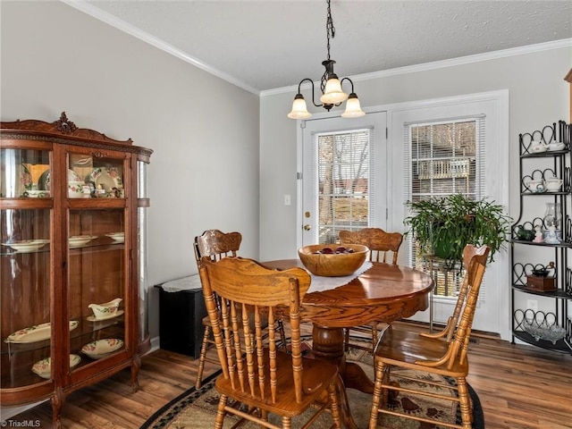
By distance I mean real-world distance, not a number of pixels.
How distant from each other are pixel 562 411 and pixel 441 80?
2.72 meters

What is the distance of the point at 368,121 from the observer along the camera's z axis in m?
3.68

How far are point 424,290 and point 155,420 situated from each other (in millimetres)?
1576

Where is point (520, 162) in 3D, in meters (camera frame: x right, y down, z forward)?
(1.99, -0.44, 3.05)

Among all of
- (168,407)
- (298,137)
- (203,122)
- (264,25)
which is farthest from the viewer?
(298,137)

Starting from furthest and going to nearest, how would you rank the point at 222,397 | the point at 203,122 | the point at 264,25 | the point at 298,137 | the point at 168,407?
the point at 298,137 → the point at 203,122 → the point at 264,25 → the point at 168,407 → the point at 222,397

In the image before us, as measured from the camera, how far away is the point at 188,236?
3.27m

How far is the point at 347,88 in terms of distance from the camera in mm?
3789

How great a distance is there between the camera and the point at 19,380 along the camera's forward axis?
1768mm

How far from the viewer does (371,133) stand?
368cm

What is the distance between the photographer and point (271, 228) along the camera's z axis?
421 cm

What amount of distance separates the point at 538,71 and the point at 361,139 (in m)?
1.57

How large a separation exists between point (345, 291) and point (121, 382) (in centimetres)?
172

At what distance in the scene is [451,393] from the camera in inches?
86.0

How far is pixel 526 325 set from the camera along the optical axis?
9.61ft

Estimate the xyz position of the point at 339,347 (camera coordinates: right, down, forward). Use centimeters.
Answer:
(30, 74, 201)

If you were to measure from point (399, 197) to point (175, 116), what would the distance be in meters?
2.23

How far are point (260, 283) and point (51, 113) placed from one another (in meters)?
1.86

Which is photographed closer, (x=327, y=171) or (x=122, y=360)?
(x=122, y=360)

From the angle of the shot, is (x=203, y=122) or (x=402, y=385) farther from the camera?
(x=203, y=122)

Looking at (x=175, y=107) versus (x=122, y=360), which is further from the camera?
(x=175, y=107)

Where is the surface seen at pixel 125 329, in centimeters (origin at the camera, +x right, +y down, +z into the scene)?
(-99, 71, 222)

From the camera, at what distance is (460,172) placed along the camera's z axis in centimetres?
330
